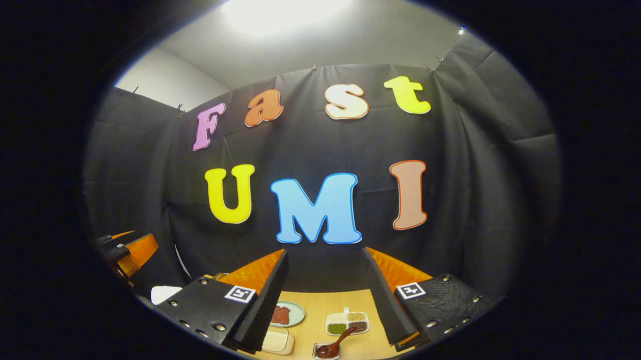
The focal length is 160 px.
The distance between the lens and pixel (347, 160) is 58.2 cm.
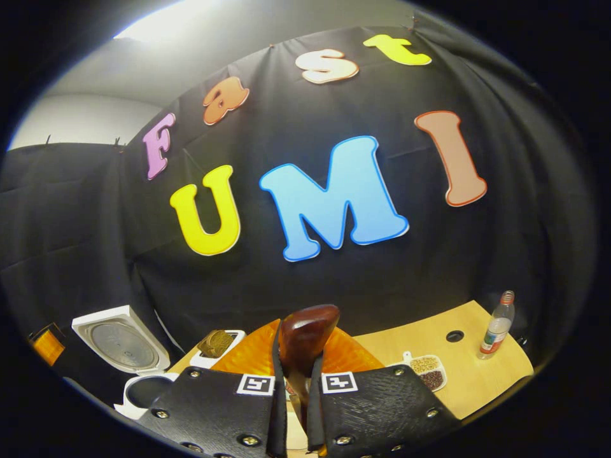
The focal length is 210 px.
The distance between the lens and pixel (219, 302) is 63.4 cm.
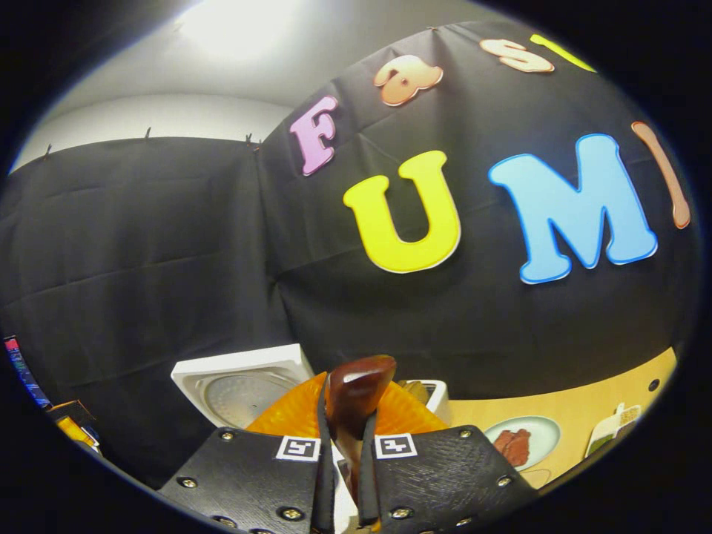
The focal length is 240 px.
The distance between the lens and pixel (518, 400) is 39.0 cm.
